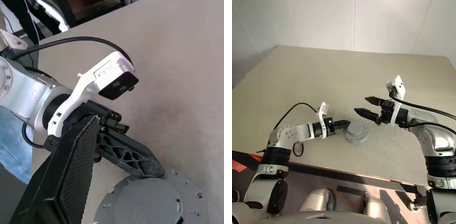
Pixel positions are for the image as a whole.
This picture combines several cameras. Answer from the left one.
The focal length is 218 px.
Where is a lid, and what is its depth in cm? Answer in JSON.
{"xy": [147, 201], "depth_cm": 16.9}
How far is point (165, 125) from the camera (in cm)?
30.5
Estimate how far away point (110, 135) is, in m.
0.191
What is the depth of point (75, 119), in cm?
19.8
